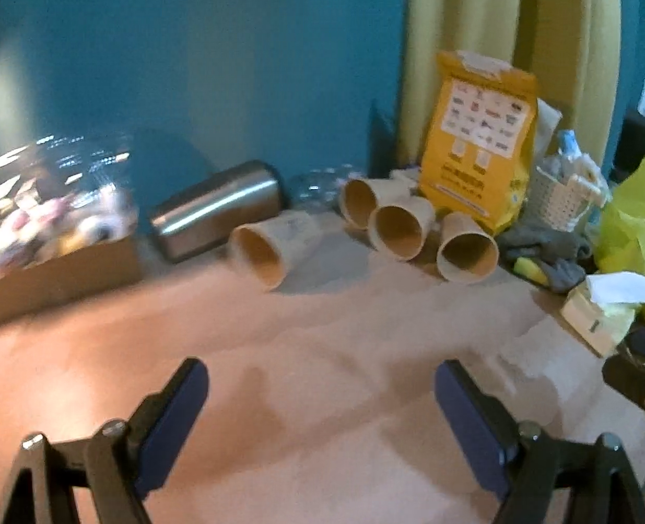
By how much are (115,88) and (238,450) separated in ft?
1.322

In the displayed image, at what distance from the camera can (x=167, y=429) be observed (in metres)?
0.076

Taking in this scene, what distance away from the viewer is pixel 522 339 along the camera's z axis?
29.5 centimetres

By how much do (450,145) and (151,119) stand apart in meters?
0.406

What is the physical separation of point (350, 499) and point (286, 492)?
44 mm

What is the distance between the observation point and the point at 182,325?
287 mm

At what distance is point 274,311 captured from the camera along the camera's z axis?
31.4 centimetres

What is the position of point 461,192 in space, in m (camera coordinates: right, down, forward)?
(0.201, -0.102, 0.426)

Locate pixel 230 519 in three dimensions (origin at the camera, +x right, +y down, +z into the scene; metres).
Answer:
(-0.060, 0.168, 0.154)

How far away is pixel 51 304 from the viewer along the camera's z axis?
0.274 meters

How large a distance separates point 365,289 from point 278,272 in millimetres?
96

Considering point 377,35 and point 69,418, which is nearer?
point 69,418

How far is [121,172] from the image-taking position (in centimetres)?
34.1

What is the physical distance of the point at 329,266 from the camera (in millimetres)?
376

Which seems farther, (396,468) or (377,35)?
(377,35)

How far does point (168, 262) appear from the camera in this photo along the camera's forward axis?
36.1cm

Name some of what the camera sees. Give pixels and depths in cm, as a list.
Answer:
- orange bag (480, 140): 37.3 cm
- steel tumbler (217, 216): 35.5 cm
- cardboard box (55, 276): 26.1 cm
- round wooden table (321, 359): 27.1 cm

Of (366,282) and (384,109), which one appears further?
(384,109)
